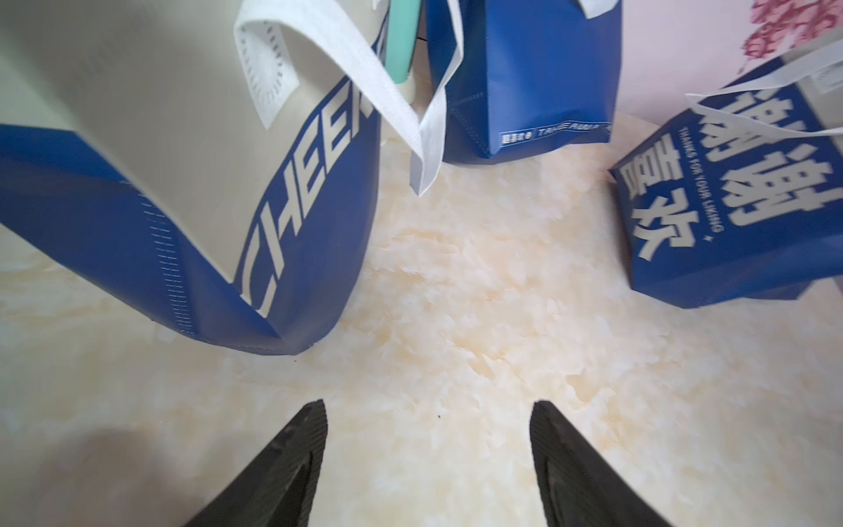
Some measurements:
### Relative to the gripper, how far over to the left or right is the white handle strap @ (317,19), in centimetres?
left 3

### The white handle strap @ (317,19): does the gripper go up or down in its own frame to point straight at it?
up

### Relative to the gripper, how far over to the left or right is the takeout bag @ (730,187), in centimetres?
right 31

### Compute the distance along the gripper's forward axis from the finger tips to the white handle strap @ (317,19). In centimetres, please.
4

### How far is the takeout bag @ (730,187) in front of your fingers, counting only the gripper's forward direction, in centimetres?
23

